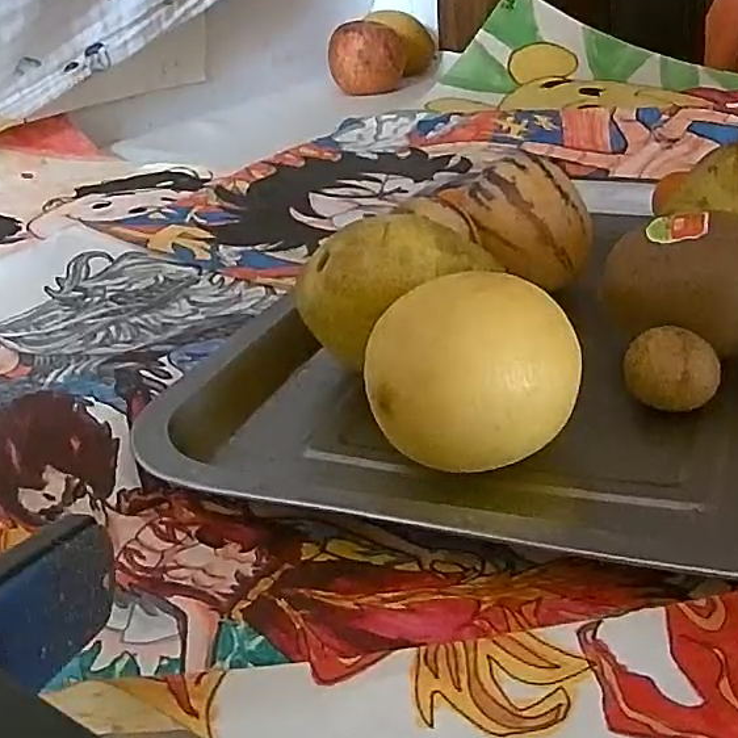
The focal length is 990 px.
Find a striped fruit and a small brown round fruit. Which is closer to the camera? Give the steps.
Striped fruit: pixel (525, 218), depth ≈ 36.6 cm
Small brown round fruit: pixel (672, 369), depth ≈ 28.6 cm
Comparison: 28.6 < 36.6
Answer: small brown round fruit
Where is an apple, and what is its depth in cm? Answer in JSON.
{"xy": [368, 57], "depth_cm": 75.1}
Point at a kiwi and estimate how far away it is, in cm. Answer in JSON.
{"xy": [699, 284], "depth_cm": 29.9}
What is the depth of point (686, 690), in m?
0.182
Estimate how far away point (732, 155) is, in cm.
37.9
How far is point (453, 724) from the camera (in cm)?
18.0
